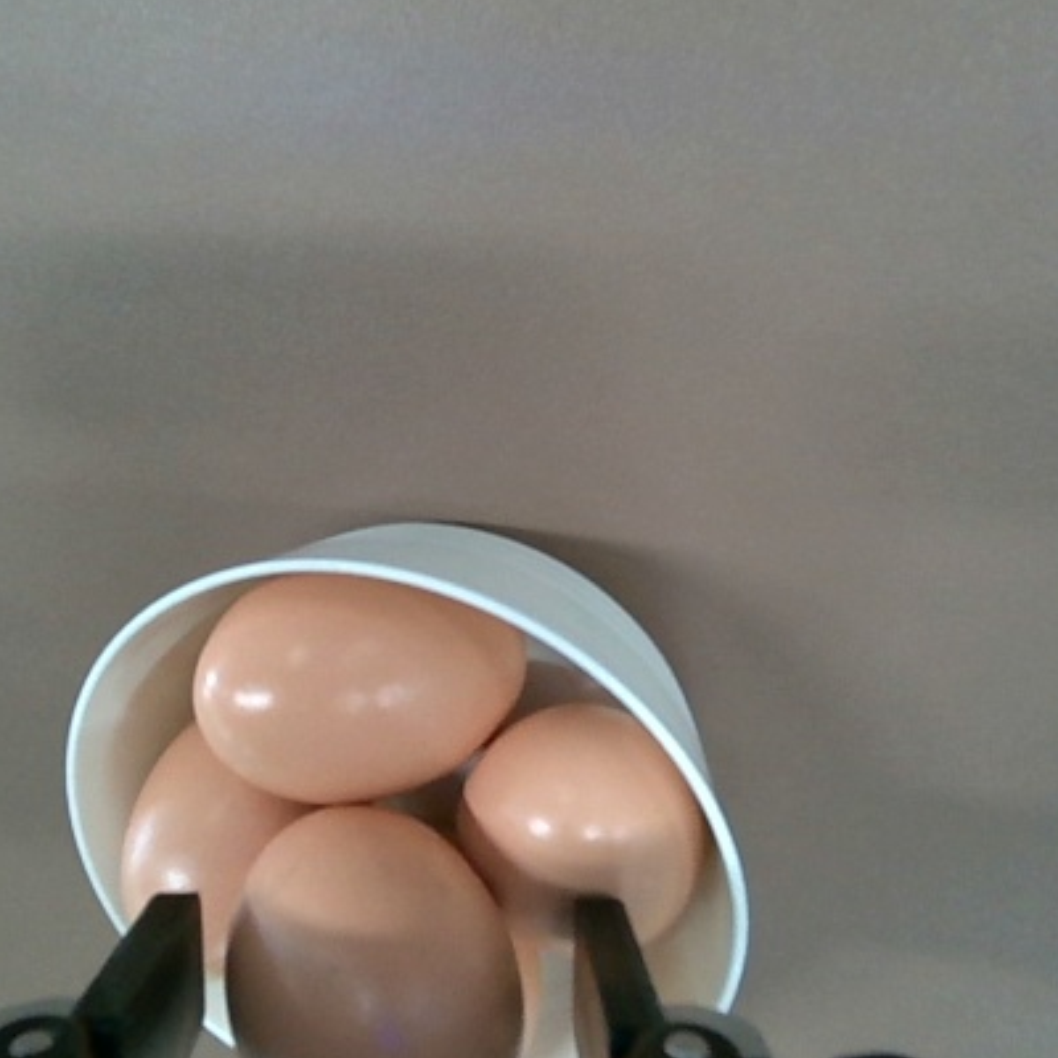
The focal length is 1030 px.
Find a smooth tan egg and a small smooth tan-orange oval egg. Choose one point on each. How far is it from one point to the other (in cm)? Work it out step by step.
Smooth tan egg: at (577, 808), depth ≈ 16.4 cm
Small smooth tan-orange oval egg: at (342, 689), depth ≈ 16.0 cm
Difference in the image plane ≈ 4.2 cm
Depth difference = 16.4 − 16.0 = 0.4 cm
Straight-line distance = √(difference in the image plane² + depth difference²) = √(4.2² + 0.4²) = 4.2 cm
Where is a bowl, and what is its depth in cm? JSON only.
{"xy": [138, 691], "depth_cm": 18.2}
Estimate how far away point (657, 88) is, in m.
0.152
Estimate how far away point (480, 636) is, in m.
0.169
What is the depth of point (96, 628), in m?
0.230
